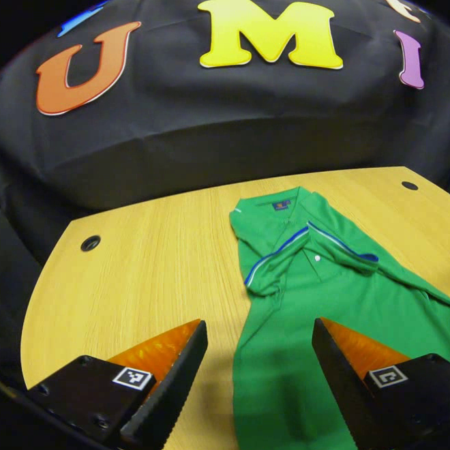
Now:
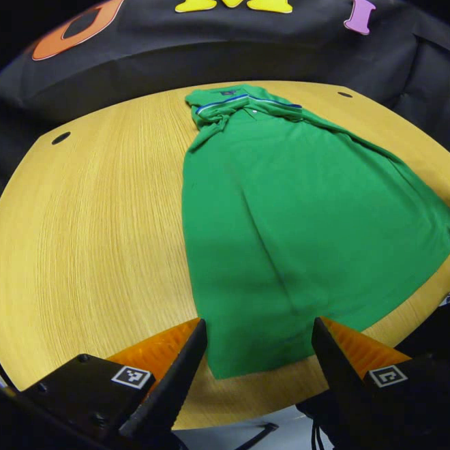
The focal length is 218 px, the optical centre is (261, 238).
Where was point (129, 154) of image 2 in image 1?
[165, 322]
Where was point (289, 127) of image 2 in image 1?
[361, 287]
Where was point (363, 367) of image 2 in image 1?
on the gripper
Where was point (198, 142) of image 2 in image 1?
[249, 330]
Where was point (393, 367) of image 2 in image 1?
on the gripper
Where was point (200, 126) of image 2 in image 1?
[250, 293]
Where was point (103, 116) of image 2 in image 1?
[134, 217]
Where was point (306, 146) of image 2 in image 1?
[380, 328]
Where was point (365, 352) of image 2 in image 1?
on the gripper
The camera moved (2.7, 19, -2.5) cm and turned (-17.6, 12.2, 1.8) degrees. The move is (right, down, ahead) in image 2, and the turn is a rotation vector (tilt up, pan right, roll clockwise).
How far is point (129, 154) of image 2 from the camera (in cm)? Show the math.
In image 1: (165, 322)
Lens distortion: too large to triangulate
Depth ≈ 25.5 cm
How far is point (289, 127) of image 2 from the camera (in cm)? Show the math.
In image 1: (361, 287)
Lens distortion: too large to triangulate
Depth ≈ 30.4 cm
